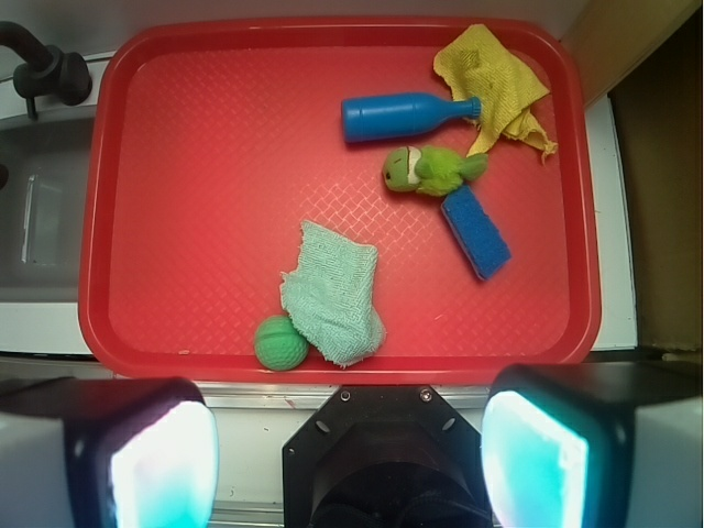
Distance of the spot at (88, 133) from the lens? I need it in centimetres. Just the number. 31.9
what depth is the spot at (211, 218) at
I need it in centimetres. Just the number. 30.0
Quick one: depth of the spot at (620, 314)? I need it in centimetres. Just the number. 28.5
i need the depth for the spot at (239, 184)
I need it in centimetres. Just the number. 30.2
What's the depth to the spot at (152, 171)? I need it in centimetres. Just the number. 30.6
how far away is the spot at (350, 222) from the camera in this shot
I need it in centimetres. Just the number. 29.5
